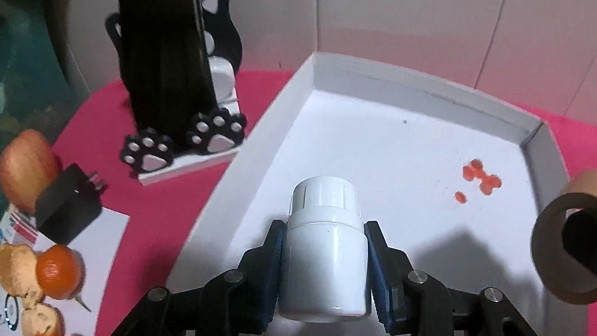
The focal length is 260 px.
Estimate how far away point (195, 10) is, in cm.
15.7
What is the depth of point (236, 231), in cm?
16.0
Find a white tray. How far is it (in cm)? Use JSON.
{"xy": [397, 132], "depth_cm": 22.2}
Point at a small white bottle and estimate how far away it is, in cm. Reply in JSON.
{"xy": [325, 247], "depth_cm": 8.7}
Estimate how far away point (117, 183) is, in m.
0.179
